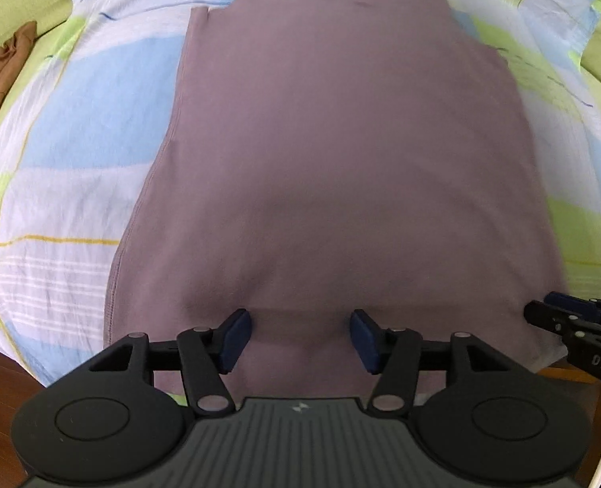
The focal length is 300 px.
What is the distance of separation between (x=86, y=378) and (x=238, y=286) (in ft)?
0.35

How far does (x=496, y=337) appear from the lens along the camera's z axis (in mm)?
169

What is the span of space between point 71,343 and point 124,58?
0.25 metres

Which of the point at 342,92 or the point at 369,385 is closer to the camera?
the point at 369,385

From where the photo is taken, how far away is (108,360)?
0.250ft

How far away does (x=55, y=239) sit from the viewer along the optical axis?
15.8cm

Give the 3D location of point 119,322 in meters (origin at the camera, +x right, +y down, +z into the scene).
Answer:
(-0.110, 0.047, 0.153)

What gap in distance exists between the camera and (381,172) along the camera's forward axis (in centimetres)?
18.9

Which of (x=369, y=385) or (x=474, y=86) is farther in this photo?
(x=474, y=86)

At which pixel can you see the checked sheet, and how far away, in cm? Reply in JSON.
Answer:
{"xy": [63, 127], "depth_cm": 18.2}

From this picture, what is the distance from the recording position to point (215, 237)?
0.555 ft

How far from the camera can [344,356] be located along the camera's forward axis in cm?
15.8

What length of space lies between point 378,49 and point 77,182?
274 millimetres

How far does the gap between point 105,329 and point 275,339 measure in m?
0.11

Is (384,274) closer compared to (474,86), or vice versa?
(384,274)

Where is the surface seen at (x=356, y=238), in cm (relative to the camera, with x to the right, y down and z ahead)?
(3.3, -0.4, 17.6)

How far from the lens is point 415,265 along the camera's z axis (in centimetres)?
17.3

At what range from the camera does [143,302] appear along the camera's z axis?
158 millimetres
